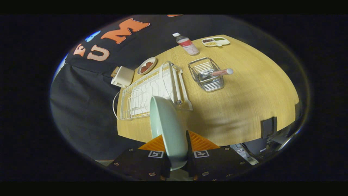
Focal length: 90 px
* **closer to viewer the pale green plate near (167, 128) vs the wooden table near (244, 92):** The pale green plate
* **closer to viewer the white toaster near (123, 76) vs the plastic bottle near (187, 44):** The plastic bottle
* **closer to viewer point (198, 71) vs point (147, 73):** Point (198, 71)
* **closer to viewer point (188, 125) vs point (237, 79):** Point (237, 79)
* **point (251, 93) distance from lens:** 207 mm
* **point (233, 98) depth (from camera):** 242 mm
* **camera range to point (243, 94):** 224 mm
